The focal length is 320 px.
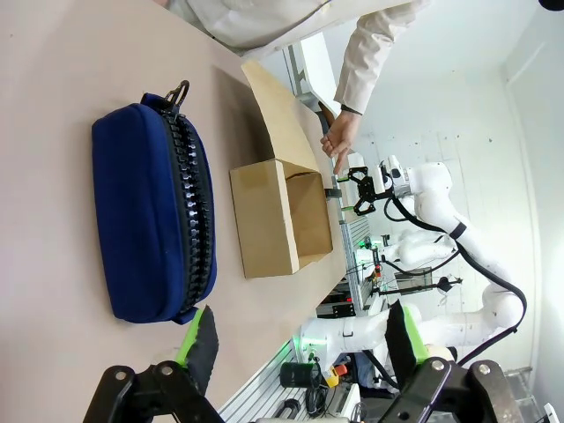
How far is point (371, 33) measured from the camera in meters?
0.669

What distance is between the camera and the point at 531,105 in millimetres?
2319

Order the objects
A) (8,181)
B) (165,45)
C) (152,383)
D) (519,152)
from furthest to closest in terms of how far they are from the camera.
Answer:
(519,152) → (165,45) → (8,181) → (152,383)

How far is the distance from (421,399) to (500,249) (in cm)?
375.3

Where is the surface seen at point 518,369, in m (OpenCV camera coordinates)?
(2.992, 1.943, 2.903)

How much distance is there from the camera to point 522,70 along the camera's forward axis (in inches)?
87.94

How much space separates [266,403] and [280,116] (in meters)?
0.709

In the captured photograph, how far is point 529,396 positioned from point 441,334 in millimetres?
3264

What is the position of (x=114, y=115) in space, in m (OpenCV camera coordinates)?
(-0.161, -0.097, 0.266)

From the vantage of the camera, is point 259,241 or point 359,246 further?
point 359,246

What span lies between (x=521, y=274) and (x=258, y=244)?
367.8 cm

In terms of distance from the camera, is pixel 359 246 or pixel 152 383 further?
pixel 359 246

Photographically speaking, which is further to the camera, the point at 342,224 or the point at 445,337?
the point at 342,224

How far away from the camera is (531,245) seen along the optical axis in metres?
2.788

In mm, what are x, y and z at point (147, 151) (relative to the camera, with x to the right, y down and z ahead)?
(-113, -55, 248)

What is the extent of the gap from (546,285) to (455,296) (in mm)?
1132

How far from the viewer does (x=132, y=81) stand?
1.113 feet

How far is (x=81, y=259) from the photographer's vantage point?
0.253 m

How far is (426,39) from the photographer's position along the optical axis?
226.6 centimetres

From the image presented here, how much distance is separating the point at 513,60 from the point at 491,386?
3556 mm

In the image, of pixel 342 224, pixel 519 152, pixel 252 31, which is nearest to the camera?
pixel 252 31

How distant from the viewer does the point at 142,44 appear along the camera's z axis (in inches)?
14.07

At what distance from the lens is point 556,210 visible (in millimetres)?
2253
